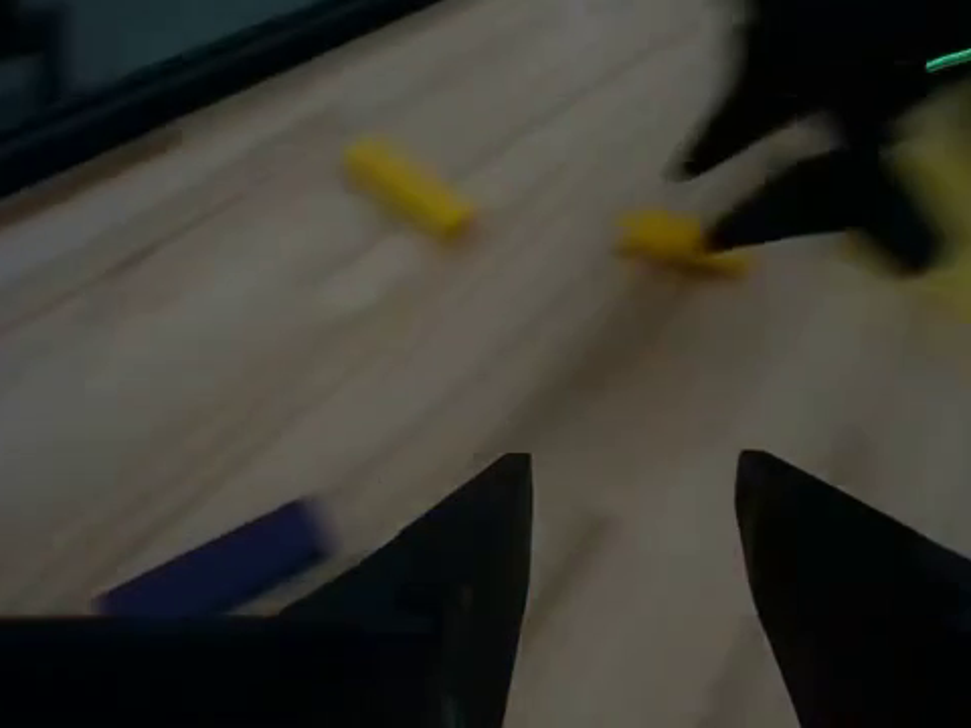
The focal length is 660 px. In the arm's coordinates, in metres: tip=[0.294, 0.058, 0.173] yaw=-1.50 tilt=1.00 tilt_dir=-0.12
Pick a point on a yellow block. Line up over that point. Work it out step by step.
Yellow block: at (389, 174)
Spot straight below the gripper: (473, 684)
Error right in the image ~ -0.072 m
Error up in the image ~ 0.244 m
Image right, in the arm's axes = (cos(yaw), sin(yaw)) = (cos(-1.50), sin(-1.50)) = (0.071, -0.997)
Image up, in the arm's axes = (-sin(yaw), cos(yaw)) = (0.997, 0.071)
Move = error right * image right + error up * image up = -0.072 * (0.071, -0.997) + 0.244 * (0.997, 0.071) = (0.238, 0.089) m
New position = tip + move = (0.294, 0.058) + (0.238, 0.089) = (0.532, 0.147) m
Distance to move = sqrt(0.238**2 + 0.089**2) = 0.254 m
Already lined up (within 0.02 m)? 0.254 >= 0.02, so no
